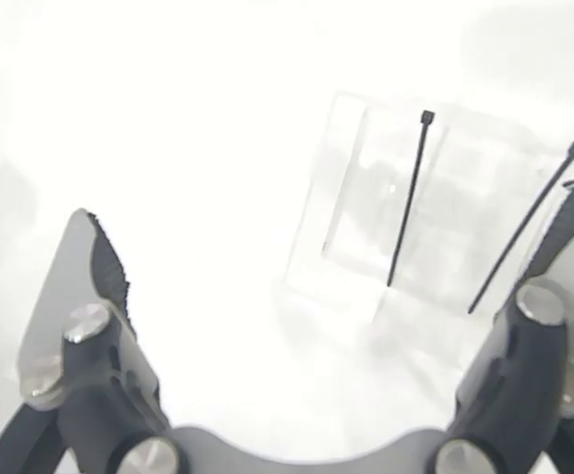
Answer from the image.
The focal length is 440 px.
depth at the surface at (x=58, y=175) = 30.1 centimetres
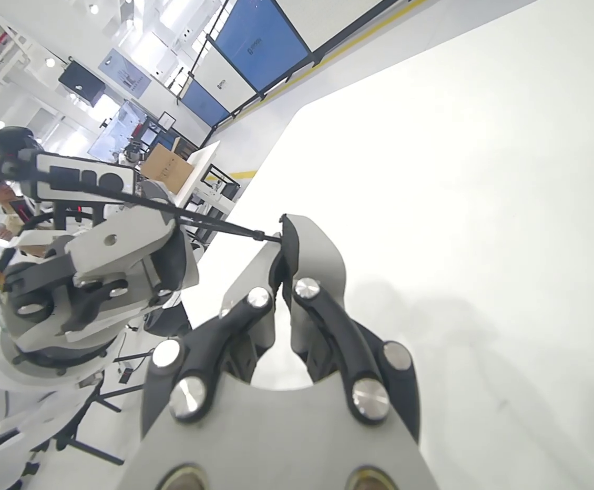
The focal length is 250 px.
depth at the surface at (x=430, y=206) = 23.7 centimetres
